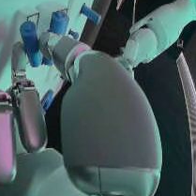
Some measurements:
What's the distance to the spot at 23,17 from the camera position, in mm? 92 millimetres
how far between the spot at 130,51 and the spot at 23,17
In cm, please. 35.5 centimetres
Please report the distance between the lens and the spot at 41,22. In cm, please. 11.9 centimetres
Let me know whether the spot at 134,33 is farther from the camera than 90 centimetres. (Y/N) N
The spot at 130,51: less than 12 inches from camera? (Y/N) N
